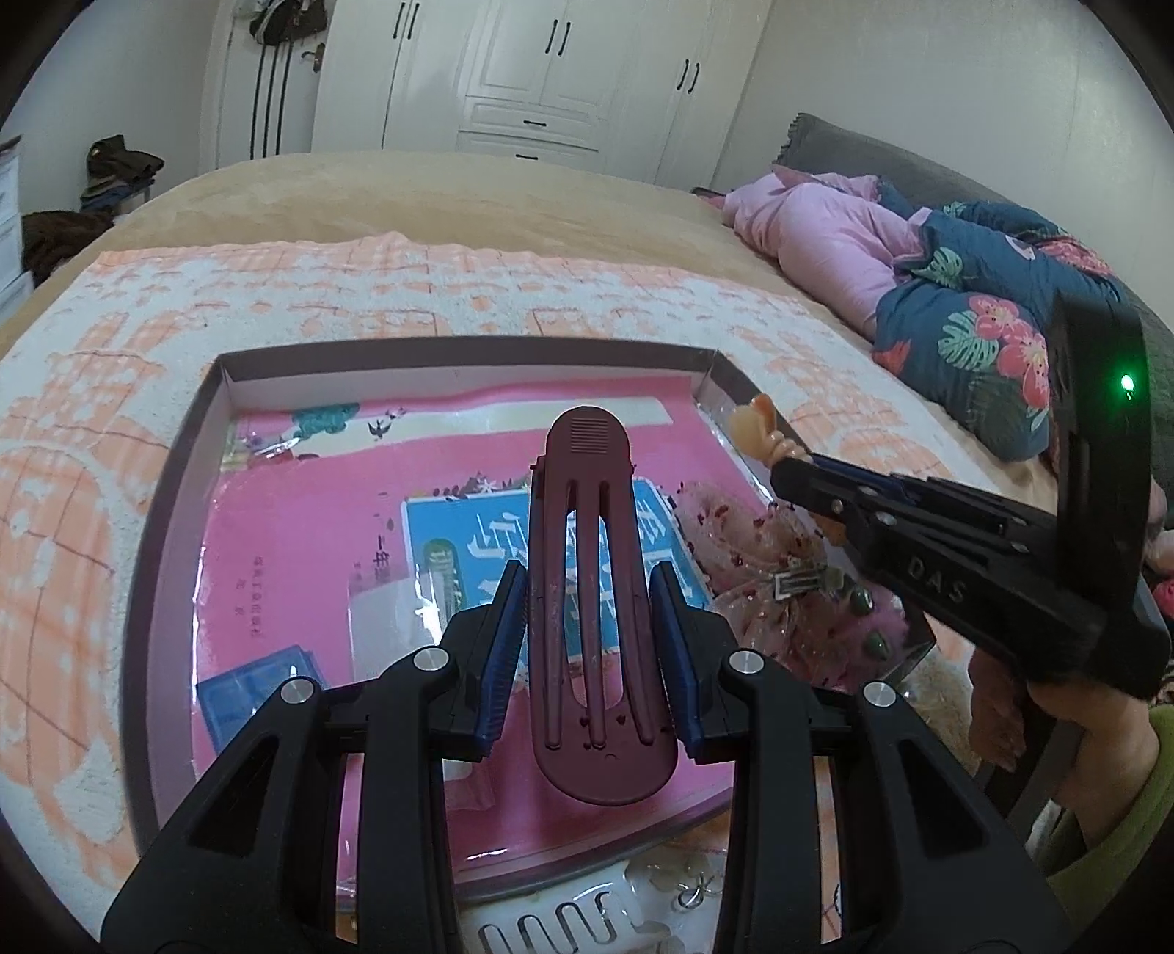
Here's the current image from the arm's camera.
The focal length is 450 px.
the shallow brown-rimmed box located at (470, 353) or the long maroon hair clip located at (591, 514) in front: long maroon hair clip
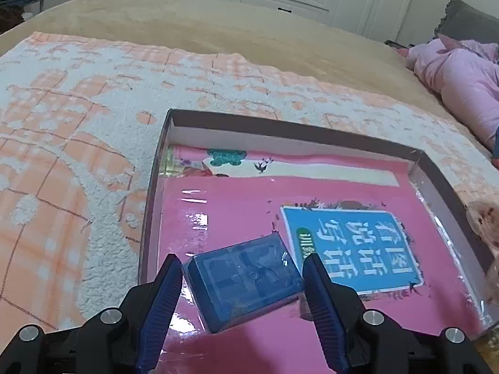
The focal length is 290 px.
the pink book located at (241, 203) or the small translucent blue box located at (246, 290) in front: small translucent blue box
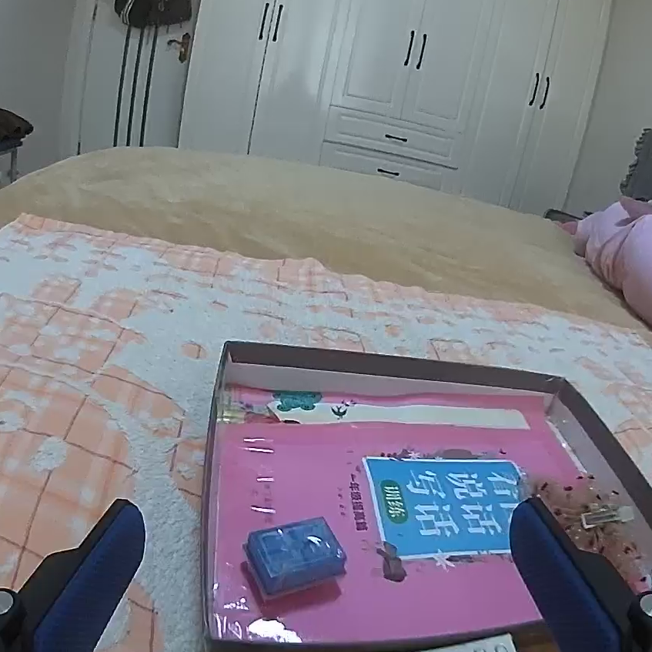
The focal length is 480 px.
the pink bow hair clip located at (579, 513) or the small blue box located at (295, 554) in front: small blue box
